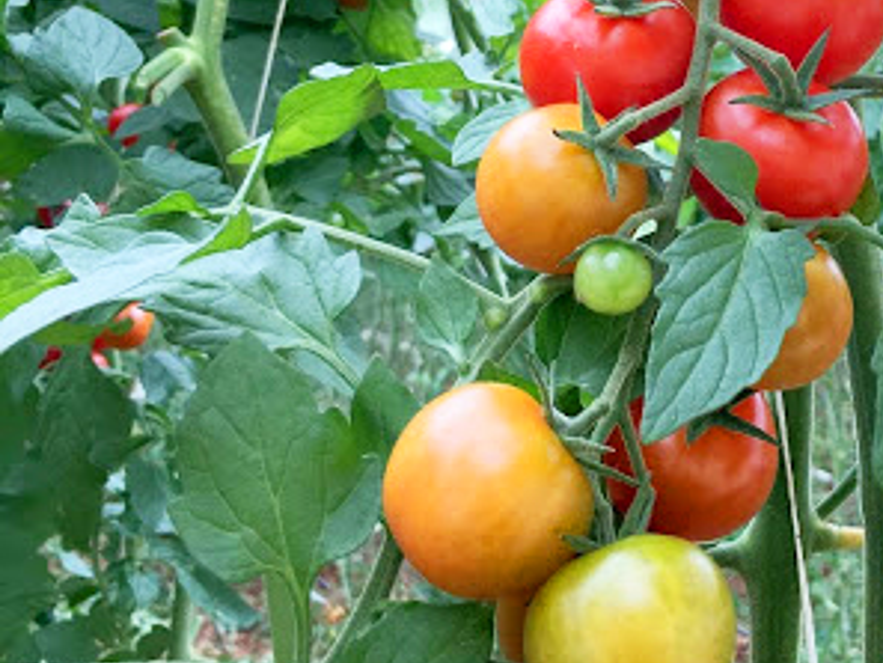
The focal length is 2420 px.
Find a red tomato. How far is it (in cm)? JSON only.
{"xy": [607, 55], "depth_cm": 41.8}
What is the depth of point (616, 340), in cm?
41.6
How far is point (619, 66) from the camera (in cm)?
41.8
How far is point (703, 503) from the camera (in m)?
0.419
